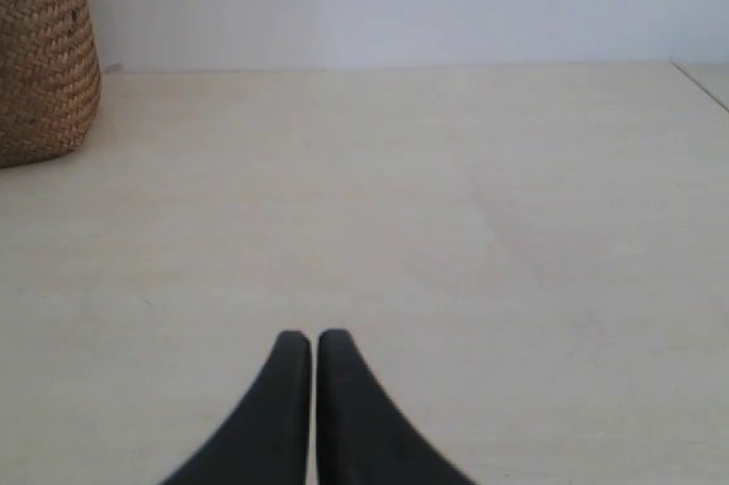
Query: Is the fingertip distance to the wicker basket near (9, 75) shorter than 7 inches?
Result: No.
